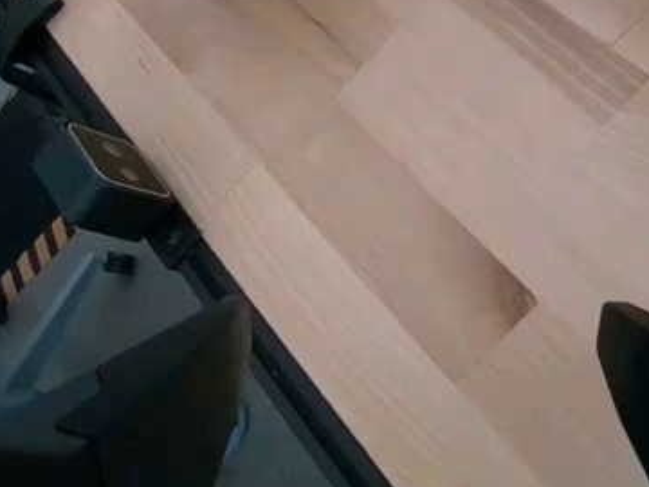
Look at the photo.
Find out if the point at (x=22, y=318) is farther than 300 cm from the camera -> no
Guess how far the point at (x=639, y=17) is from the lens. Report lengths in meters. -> 0.223
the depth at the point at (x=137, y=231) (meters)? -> 0.284
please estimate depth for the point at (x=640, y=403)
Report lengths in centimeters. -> 8.9
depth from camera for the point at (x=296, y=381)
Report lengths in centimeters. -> 25.9
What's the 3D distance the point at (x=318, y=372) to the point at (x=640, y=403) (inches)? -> 6.9
